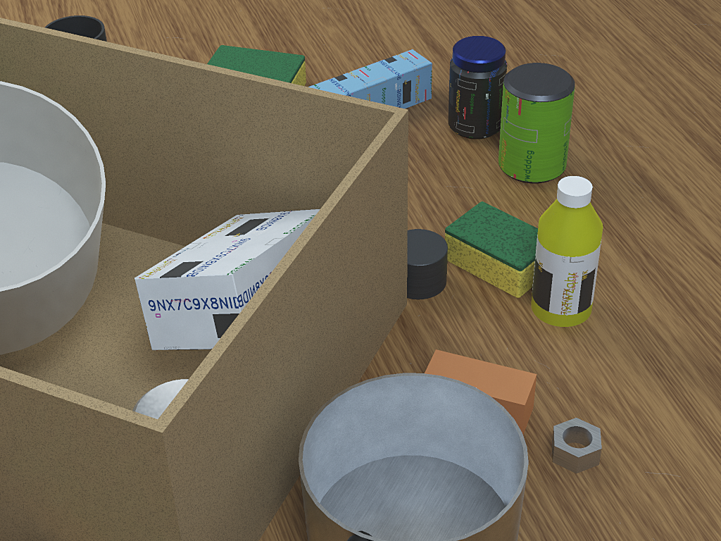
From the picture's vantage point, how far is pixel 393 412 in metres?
1.009

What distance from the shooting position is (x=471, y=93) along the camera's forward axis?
53.64 inches

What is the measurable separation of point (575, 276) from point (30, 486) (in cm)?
51.4

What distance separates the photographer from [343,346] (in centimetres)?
105.2

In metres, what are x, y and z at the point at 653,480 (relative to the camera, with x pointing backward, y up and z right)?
(-1.021, -0.172, 0.240)

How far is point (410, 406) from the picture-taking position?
3.301 ft

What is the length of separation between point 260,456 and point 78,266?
0.212 metres

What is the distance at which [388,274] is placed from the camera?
3.661 ft

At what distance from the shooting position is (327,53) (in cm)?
155.9

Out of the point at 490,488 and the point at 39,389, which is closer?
the point at 39,389

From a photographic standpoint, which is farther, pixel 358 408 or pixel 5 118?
pixel 5 118

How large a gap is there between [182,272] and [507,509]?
0.321 m

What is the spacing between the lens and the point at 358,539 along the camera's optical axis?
2.831 ft

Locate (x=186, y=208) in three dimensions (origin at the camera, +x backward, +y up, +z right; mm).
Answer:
(-1229, 61, -171)

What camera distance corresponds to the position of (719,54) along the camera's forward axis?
1.539 meters

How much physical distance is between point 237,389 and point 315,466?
138 mm

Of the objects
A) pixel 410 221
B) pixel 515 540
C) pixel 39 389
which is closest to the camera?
pixel 39 389

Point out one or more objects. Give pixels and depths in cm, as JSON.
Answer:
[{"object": "cylinder", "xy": [426, 264], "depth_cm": 117.1}, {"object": "box", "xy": [215, 278], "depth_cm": 97.7}]
